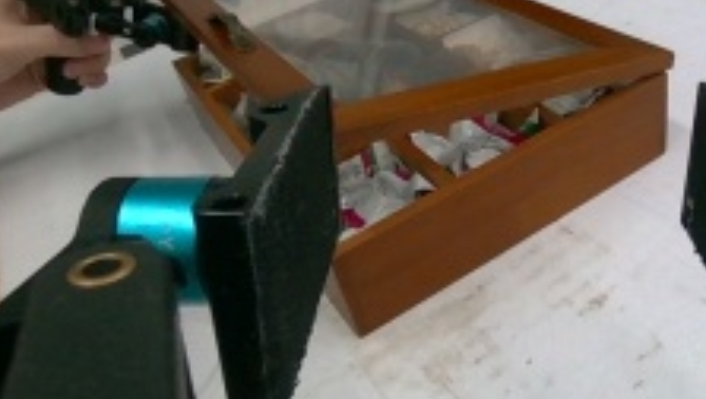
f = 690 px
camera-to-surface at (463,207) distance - 30 cm
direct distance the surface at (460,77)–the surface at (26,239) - 29 cm
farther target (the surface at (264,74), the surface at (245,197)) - the surface at (264,74)
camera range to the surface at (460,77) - 32 cm
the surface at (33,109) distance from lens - 61 cm
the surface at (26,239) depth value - 46 cm
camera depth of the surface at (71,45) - 45 cm
